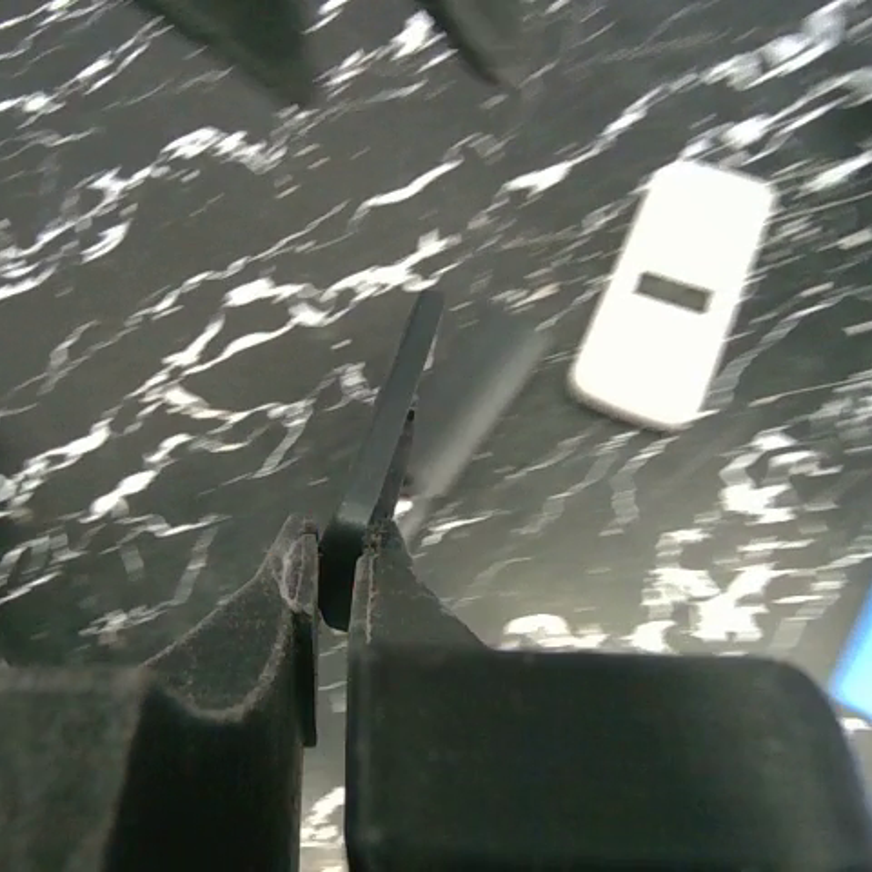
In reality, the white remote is 56 mm wide.
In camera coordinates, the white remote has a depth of 346 mm.
